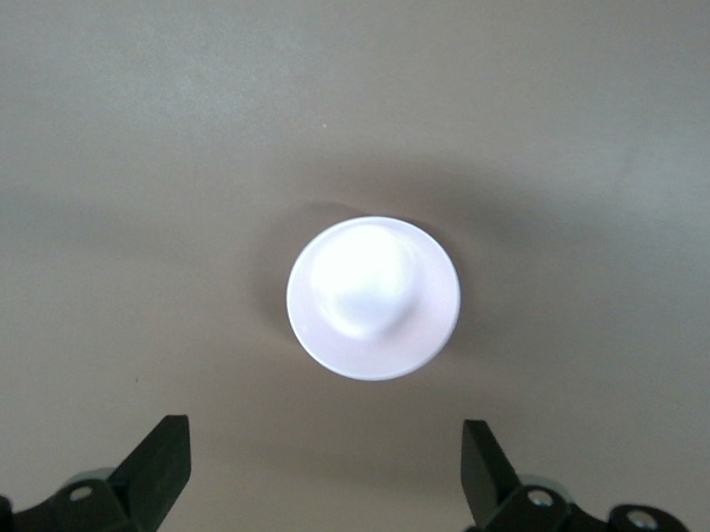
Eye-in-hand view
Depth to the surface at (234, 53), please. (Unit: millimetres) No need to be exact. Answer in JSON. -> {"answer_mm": 322}
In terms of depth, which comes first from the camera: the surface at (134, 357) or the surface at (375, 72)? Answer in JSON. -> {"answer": "surface at (375, 72)"}
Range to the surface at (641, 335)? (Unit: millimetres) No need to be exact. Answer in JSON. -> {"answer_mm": 383}
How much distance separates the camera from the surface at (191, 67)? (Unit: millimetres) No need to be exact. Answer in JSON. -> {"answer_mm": 324}
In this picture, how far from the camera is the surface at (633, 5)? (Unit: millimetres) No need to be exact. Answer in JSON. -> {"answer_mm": 319}
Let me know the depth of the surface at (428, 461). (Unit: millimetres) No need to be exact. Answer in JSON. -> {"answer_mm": 410}
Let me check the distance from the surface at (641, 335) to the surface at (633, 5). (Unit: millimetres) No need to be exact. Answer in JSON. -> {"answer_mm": 252}
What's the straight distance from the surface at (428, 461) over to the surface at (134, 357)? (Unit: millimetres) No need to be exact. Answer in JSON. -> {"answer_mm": 269}
